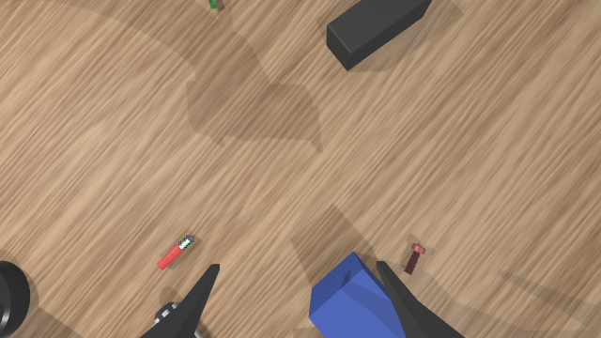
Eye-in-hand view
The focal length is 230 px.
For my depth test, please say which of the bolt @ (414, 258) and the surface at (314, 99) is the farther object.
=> surface at (314, 99)
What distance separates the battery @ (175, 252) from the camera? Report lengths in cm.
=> 24.8
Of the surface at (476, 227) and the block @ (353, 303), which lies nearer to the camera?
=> block @ (353, 303)
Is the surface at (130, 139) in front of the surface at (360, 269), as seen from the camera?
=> no
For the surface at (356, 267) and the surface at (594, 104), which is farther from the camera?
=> surface at (594, 104)
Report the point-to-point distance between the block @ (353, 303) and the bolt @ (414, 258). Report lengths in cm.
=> 8.5
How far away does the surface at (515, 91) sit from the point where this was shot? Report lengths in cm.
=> 24.4
